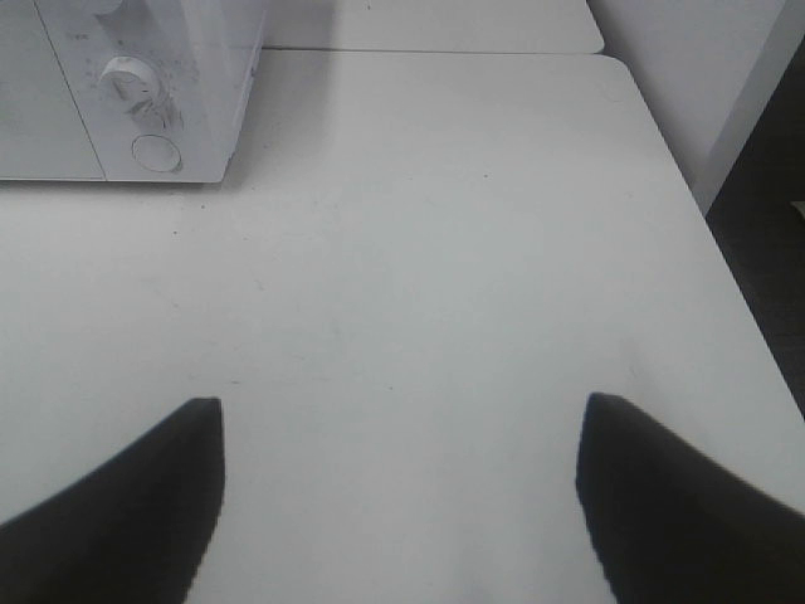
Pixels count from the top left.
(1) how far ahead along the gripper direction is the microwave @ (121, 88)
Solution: The microwave is 0.350 m ahead.
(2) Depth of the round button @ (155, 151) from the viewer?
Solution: About 0.489 m from the camera.
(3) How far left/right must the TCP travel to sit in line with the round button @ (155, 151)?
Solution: My estimate is 0.183 m left.
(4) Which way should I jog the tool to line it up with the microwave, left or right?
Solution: Hmm, left.
